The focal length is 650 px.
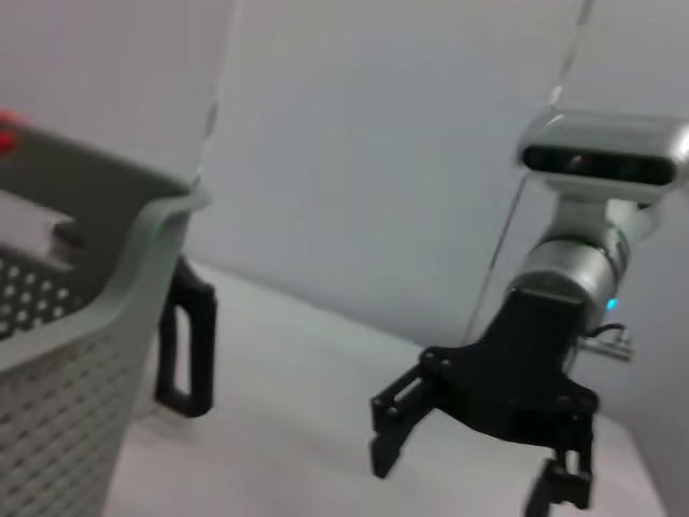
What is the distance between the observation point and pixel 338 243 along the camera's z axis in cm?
81.5

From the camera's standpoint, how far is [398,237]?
79.8 centimetres

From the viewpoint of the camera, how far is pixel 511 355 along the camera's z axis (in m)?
0.37

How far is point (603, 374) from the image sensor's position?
0.76 metres

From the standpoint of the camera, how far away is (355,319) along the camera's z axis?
32.46 inches

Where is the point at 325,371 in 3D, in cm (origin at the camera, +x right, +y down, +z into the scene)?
(-1.1, 10.6, 63.5)

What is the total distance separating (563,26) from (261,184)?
1.281 ft

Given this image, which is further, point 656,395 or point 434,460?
point 656,395

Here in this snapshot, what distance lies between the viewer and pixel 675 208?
0.72m

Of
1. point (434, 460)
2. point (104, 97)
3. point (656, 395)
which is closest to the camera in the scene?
point (434, 460)

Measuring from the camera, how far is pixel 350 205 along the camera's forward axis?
803mm

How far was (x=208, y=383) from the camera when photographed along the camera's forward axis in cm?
43.7

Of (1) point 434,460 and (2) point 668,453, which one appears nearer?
(1) point 434,460

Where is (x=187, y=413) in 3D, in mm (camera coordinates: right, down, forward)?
(-100, 101, 440)

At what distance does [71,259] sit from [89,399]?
17.9cm

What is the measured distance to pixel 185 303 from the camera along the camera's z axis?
424mm

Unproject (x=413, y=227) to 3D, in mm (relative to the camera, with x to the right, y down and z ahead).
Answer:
(93, -42, 792)

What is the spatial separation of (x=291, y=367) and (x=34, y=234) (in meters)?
0.25

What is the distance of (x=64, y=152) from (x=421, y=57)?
528 millimetres

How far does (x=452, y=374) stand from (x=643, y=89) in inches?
20.02

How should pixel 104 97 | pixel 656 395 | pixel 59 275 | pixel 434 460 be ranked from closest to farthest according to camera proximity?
pixel 59 275 → pixel 434 460 → pixel 104 97 → pixel 656 395

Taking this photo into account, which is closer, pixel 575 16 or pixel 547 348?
pixel 547 348

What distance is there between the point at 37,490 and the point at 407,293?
0.61m
